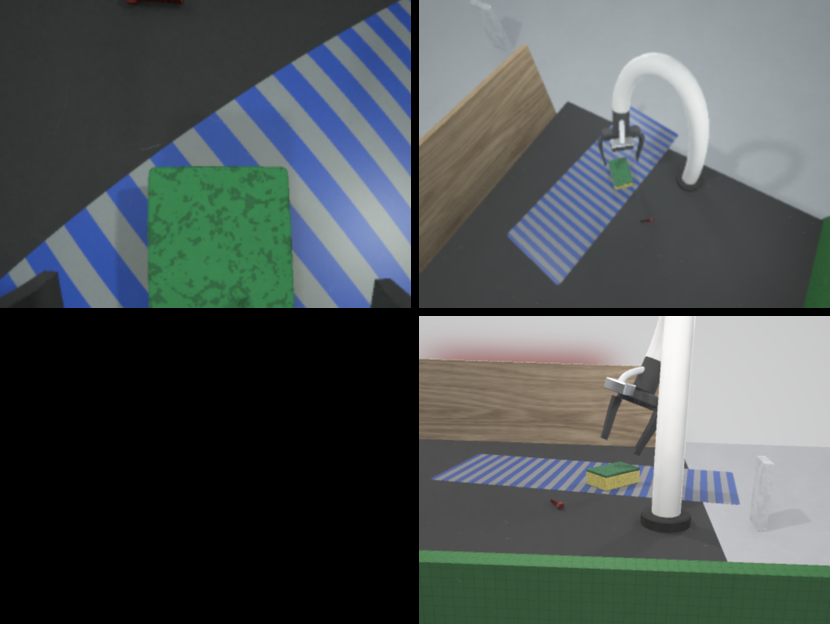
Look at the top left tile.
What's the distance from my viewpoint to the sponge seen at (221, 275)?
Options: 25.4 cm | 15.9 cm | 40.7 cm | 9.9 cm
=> 15.9 cm
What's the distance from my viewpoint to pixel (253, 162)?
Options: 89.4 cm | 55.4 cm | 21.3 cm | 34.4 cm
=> 21.3 cm
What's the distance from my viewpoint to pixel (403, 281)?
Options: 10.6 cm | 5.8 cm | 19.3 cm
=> 19.3 cm
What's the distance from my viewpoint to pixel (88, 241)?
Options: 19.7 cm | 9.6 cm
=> 19.7 cm
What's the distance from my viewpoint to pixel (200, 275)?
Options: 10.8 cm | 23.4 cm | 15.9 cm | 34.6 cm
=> 15.9 cm
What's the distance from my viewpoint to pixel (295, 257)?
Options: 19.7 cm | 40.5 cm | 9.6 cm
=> 19.7 cm
